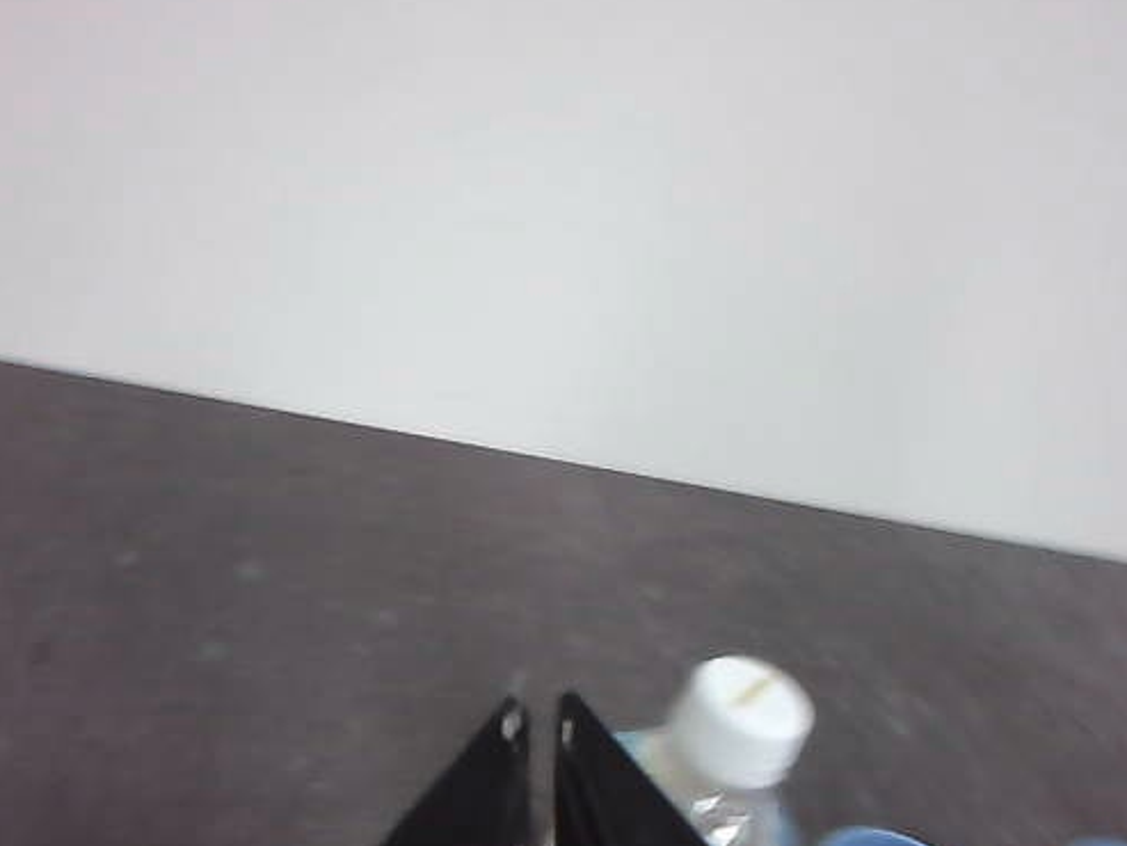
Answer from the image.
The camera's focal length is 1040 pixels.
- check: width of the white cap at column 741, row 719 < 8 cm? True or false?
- True
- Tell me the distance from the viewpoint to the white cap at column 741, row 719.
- Approximately 25.8 cm
